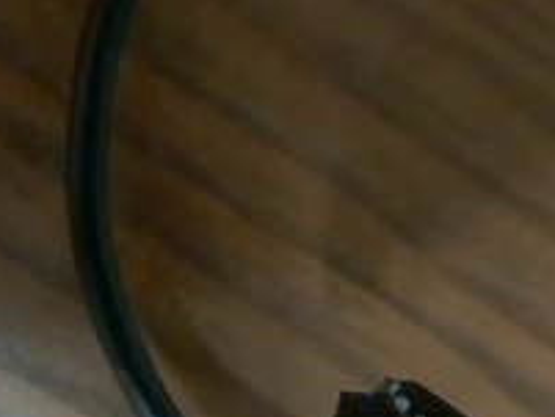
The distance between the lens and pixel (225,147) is 0.110 meters.
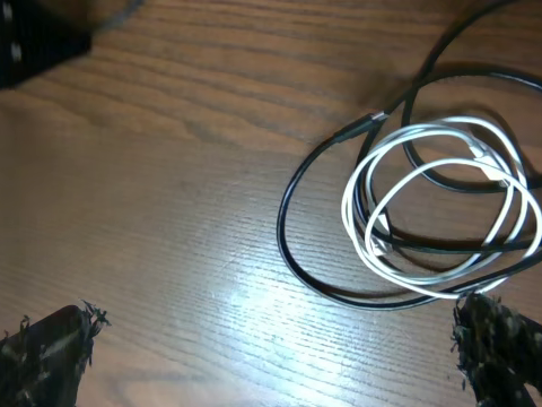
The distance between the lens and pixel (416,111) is 0.216 meters.
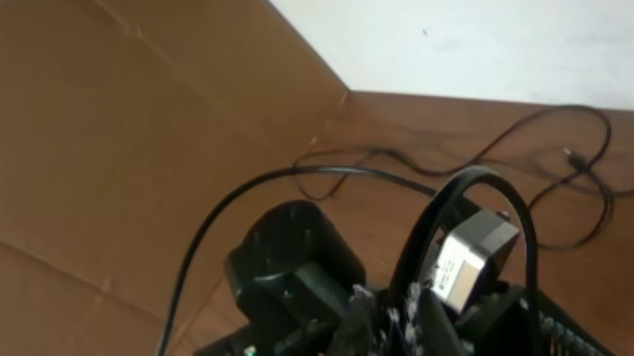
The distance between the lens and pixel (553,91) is 0.754 meters.
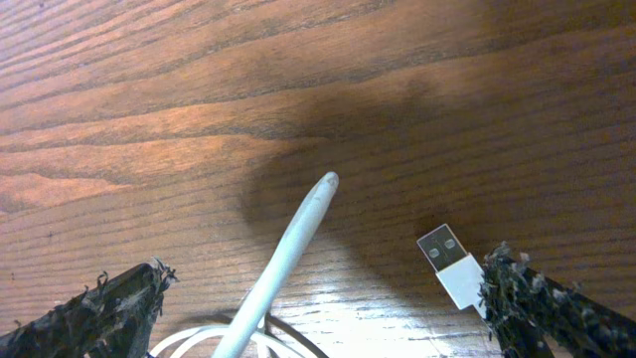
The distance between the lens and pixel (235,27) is 0.144 meters.
